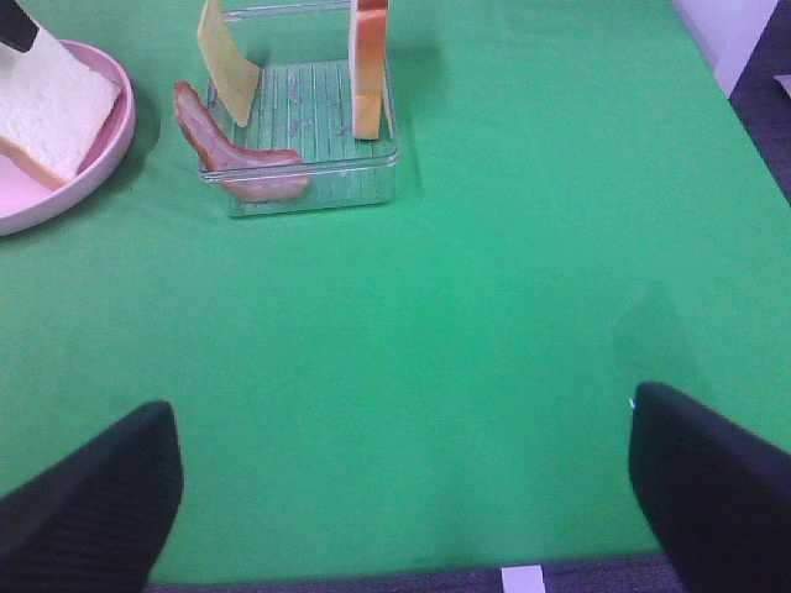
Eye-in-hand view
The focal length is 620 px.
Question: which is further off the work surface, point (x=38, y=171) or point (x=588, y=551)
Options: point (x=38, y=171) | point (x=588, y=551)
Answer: point (x=38, y=171)

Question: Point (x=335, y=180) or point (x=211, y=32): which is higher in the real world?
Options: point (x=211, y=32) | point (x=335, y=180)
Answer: point (x=211, y=32)

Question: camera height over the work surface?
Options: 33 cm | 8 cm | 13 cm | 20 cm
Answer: 33 cm

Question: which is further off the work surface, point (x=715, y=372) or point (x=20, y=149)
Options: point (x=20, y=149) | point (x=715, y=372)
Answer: point (x=20, y=149)

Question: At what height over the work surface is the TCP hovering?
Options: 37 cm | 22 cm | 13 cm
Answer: 22 cm

